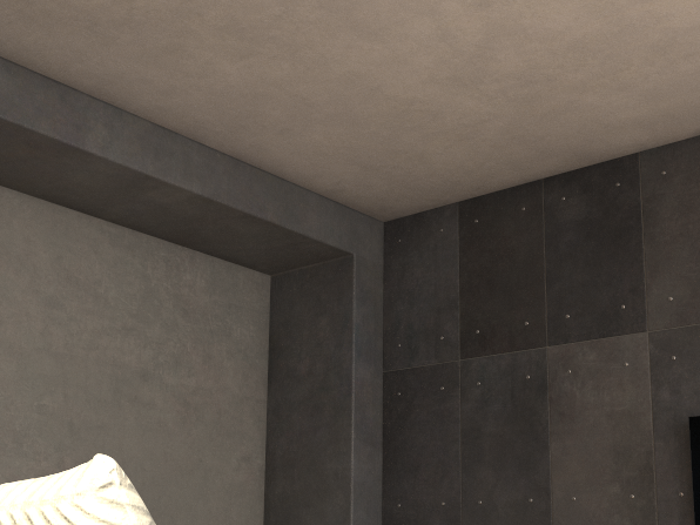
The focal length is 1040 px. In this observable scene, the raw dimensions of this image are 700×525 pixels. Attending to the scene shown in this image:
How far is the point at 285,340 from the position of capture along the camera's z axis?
22.6 ft

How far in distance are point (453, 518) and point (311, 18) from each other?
10.0 ft

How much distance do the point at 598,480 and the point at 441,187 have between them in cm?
198

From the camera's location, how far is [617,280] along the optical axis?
581 cm

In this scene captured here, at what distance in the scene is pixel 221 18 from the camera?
4574mm

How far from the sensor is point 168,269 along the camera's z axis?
21.1 feet

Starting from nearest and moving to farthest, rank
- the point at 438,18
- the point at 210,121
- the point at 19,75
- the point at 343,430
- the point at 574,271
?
the point at 438,18, the point at 19,75, the point at 210,121, the point at 574,271, the point at 343,430

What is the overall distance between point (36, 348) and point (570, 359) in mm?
2949

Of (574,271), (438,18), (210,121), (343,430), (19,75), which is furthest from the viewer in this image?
(343,430)

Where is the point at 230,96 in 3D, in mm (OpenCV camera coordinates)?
(-601, -827, 5273)

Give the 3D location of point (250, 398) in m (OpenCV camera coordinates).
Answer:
(-0.65, 0.89, 6.76)

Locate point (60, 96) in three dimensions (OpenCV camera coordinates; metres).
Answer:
(-1.42, -0.81, 5.09)

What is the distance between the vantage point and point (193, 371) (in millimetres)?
6410

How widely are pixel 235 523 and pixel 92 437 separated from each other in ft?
4.03

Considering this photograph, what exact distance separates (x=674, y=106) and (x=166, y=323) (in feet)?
10.1

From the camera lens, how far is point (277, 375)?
6.87 meters

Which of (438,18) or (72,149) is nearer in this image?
(438,18)

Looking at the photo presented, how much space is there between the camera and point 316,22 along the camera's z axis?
4.62 metres

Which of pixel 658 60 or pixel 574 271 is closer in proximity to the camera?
pixel 658 60

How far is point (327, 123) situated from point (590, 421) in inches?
84.0

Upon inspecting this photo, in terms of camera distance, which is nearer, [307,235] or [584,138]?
[584,138]

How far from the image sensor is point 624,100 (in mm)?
5350

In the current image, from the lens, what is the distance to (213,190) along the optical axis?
580 centimetres
